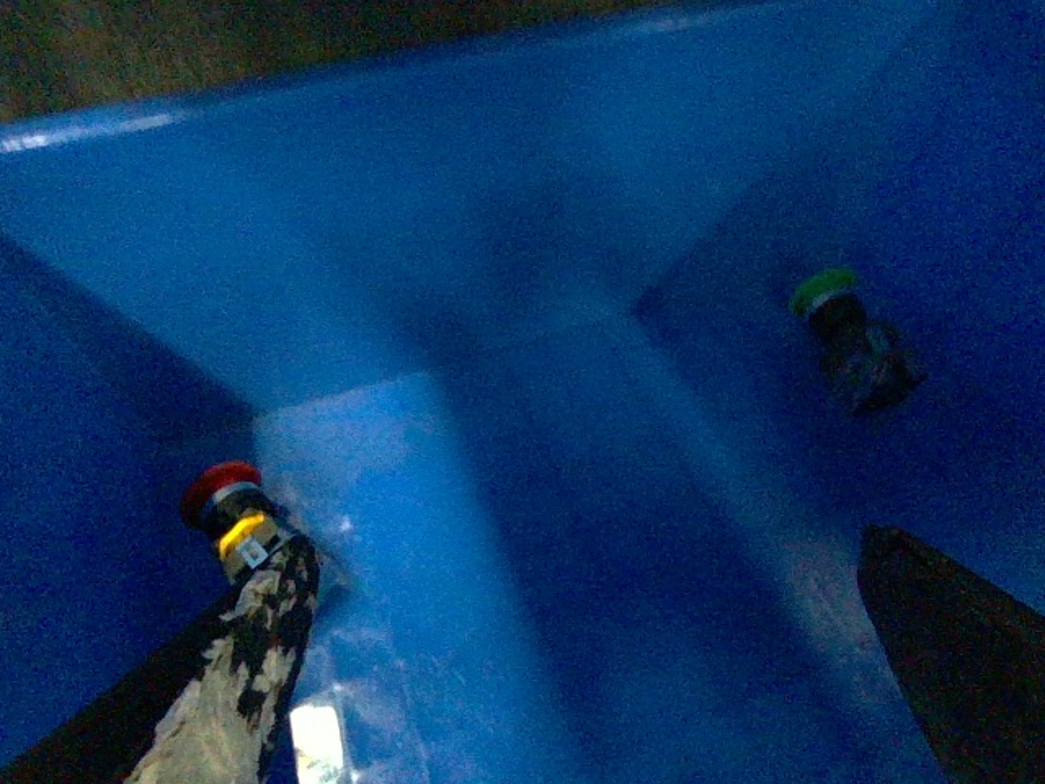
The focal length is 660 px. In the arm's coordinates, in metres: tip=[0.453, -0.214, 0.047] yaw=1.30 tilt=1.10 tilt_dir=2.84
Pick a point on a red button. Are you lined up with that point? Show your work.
Red button: pixel (231, 498)
Where the gripper would land if lowered vertically: (538, 719)
Gap right in the picture: about -0.127 m
Gap up in the picture: about 0.081 m
Picture right, in the arm's axes = (cos(yaw), sin(yaw)) = (cos(1.30), sin(1.30)) = (0.267, 0.964)
Picture up, in the arm's axes = (-sin(yaw), cos(yaw)) = (-0.964, 0.267)
Move = gap right * picture right + gap up * picture up = -0.127 * (0.267, 0.964) + 0.081 * (-0.964, 0.267) = (-0.112, -0.101) m
New position = tip + move = (0.453, -0.214) + (-0.112, -0.101) = (0.341, -0.315) m
Length of the move = sqrt((-0.112)^2 + (-0.101)^2) = 0.151 m
Lined up (within 0.02 m)? 0.151 >= 0.02, so no
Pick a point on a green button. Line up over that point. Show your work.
Green button: pixel (849, 335)
Where the gripper would land if lowered vertically: (538, 719)
Gap right in the picture: about 0.163 m
Gap up in the picture: about 0.174 m
Picture right, in the arm's axes = (cos(yaw), sin(yaw)) = (cos(1.30), sin(1.30)) = (0.267, 0.964)
Picture up, in the arm's axes = (-sin(yaw), cos(yaw)) = (-0.964, 0.267)
Move = gap right * picture right + gap up * picture up = 0.163 * (0.267, 0.964) + 0.174 * (-0.964, 0.267) = (-0.124, 0.204) m
New position = tip + move = (0.453, -0.214) + (-0.124, 0.204) = (0.329, -0.010) m
Length of the move = sqrt((-0.124)^2 + 0.204^2) = 0.239 m
Lined up already (within 0.02 m)? 0.239 >= 0.02, so no
